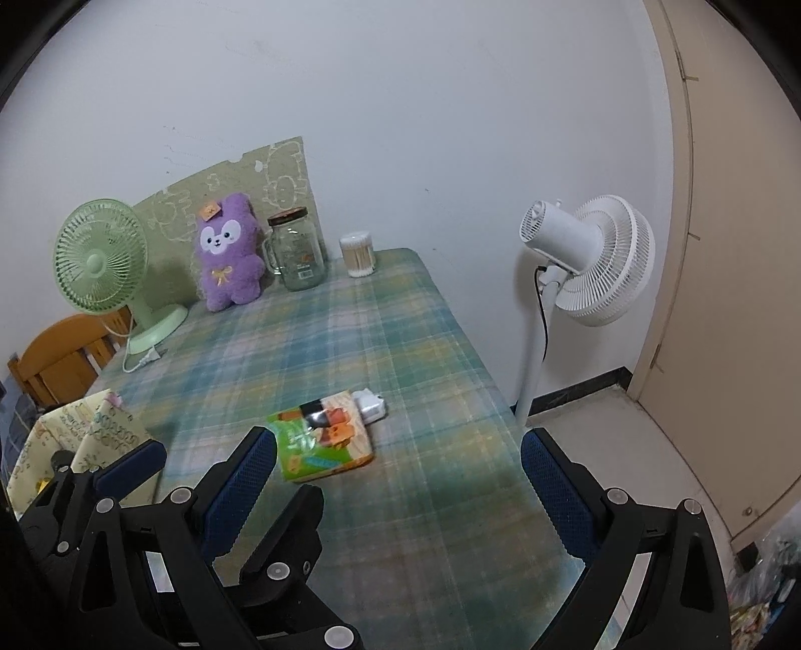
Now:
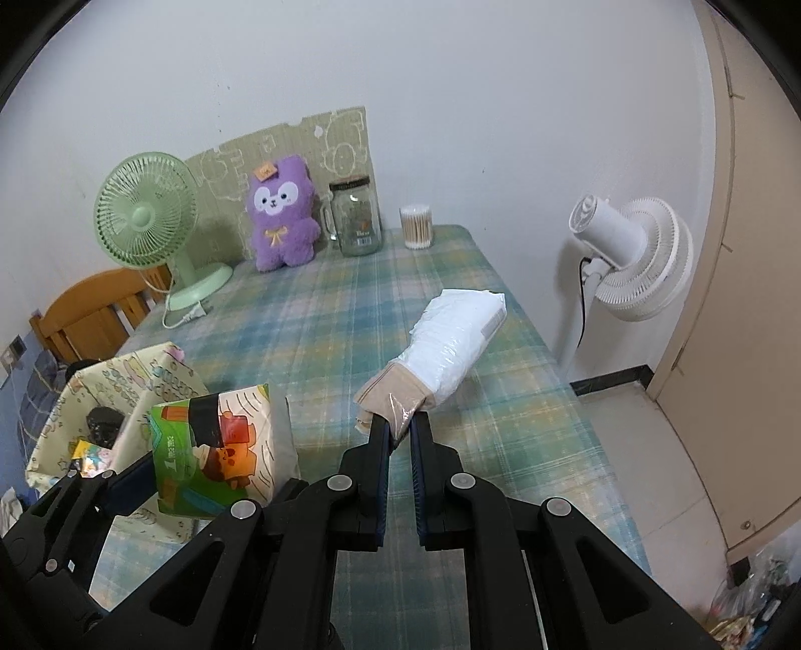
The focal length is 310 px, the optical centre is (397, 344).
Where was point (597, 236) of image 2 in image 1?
[548, 242]
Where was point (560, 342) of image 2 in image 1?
[527, 355]
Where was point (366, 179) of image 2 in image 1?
[303, 211]
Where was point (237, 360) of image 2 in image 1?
[183, 403]
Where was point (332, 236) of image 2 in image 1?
[276, 271]
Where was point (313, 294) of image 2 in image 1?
[255, 332]
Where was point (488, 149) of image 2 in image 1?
[429, 166]
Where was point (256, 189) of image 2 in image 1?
[202, 229]
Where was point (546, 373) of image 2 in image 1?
[481, 398]
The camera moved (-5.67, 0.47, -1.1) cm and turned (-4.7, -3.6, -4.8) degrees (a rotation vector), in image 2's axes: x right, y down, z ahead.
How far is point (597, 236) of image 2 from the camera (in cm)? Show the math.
Same point in image 1: (548, 242)
Lens distortion: too large to triangulate
Estimated depth ≈ 47.1 cm
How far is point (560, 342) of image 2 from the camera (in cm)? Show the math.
Same point in image 1: (527, 355)
Lens distortion: too large to triangulate
Estimated depth ≈ 86.8 cm
